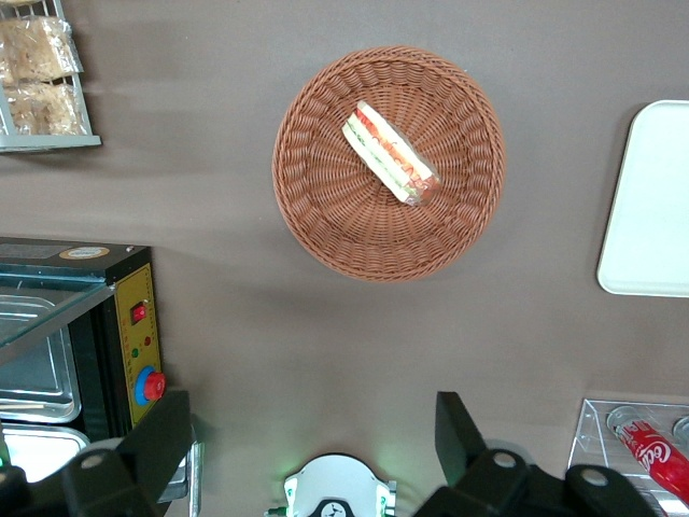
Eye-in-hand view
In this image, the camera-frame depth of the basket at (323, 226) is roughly 59.3 centimetres.
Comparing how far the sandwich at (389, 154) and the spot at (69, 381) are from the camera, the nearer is the sandwich at (389, 154).
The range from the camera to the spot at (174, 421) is 13.5 centimetres.
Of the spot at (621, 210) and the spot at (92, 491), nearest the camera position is the spot at (92, 491).
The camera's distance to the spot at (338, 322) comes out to 65.9 centimetres.
